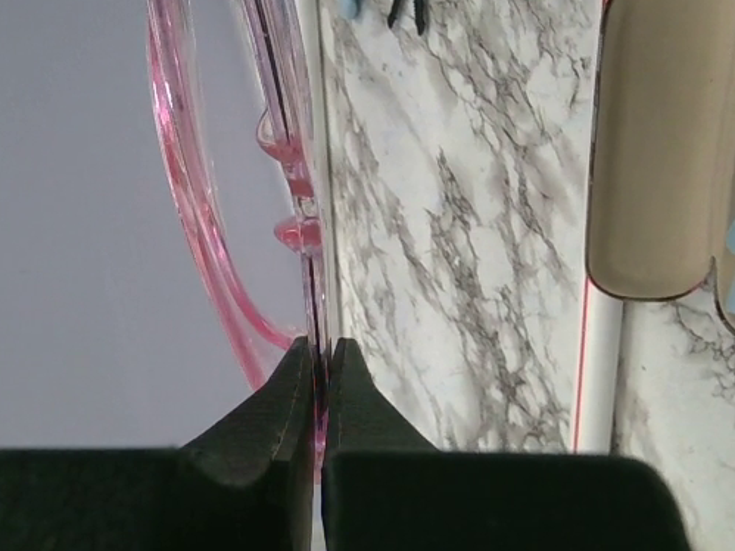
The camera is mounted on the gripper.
[request] Tell me the distance from the viewpoint to pixel [33, 31].
A. 50.8 in
B. 27.2 in
[reply] B
[request] Work out how far pixel [675, 105] is from the camera's viewpoint.
A. 11.1 in
B. 17.8 in
[reply] A
[request] Find the depth of pixel [86, 327].
A. 16.2 in
B. 25.5 in
[reply] B
[request] What is the distance between the camera and pixel [13, 470]?
A. 1.3 in
B. 0.6 in
C. 0.3 in
D. 2.6 in
[reply] A
[request] Distance of pixel [386, 226] from the lens?
A. 46.6 in
B. 22.2 in
C. 10.6 in
[reply] B
[request] Estimate how far from the lens pixel [153, 217] is.
A. 27.9 in
B. 49.1 in
[reply] A
[request] the depth at pixel [111, 338]?
A. 25.8 in
B. 17.0 in
[reply] A
